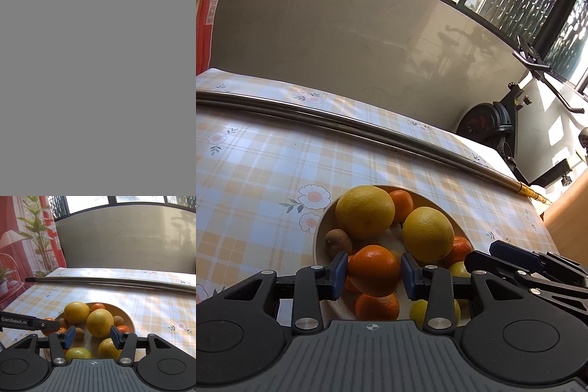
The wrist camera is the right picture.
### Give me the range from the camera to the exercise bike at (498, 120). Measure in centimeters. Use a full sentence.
The camera depth at the exercise bike at (498, 120) is 118.7 cm.

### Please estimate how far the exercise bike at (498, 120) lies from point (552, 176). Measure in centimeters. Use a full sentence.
As the crow flies, the exercise bike at (498, 120) to point (552, 176) is 51.7 cm.

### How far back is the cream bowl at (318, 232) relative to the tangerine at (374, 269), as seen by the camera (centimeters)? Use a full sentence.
From the camera, the cream bowl at (318, 232) is more distant than the tangerine at (374, 269) by 6.5 cm.

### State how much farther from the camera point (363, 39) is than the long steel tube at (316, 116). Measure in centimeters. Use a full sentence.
Relative to the long steel tube at (316, 116), point (363, 39) is further back by 79.2 cm.

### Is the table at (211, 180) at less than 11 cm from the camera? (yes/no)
no

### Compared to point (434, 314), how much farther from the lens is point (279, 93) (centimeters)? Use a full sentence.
How much farther point (279, 93) is than point (434, 314) from the camera: 32.9 cm.

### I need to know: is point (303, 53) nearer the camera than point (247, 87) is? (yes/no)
no

